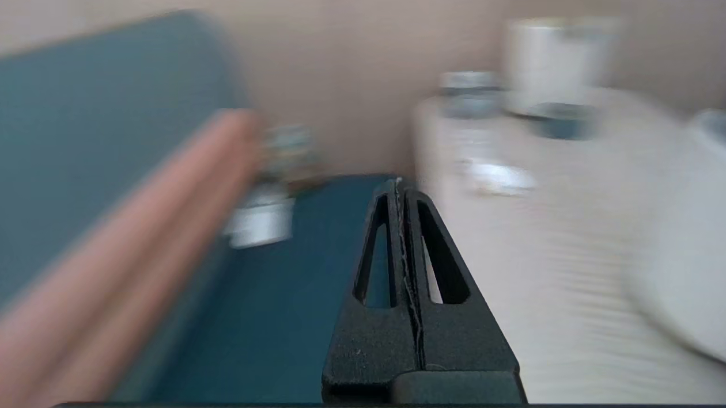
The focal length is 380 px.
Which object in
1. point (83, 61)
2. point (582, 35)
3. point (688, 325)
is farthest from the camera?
point (582, 35)

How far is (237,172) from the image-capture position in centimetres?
115.9

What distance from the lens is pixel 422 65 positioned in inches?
52.11

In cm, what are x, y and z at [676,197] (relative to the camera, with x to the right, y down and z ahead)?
(37.5, -0.8, 44.8)

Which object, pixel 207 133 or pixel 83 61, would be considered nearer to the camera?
pixel 83 61

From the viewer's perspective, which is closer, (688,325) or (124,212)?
(688,325)

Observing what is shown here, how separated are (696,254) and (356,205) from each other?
97.6cm

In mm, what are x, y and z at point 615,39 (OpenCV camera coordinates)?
(801, -523, 1192)

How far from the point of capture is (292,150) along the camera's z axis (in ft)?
4.62

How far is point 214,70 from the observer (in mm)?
1177

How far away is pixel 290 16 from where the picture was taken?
1256 mm

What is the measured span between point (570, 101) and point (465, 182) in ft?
1.59

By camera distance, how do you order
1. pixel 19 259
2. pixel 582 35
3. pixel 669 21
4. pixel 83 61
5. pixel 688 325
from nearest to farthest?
pixel 688 325 < pixel 19 259 < pixel 83 61 < pixel 582 35 < pixel 669 21

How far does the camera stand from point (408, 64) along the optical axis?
1.32 meters

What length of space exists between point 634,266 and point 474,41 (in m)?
0.95

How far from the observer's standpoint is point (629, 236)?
610 mm

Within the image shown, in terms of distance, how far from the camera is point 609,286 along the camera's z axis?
53.2 cm

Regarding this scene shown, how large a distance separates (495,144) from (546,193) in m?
0.23

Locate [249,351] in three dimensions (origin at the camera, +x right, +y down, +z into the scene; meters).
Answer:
(-0.262, 0.341, 0.860)

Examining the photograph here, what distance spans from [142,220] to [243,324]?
353 millimetres

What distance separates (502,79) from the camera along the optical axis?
1.31m

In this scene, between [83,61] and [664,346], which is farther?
[83,61]

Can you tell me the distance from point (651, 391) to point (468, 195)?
0.43 m
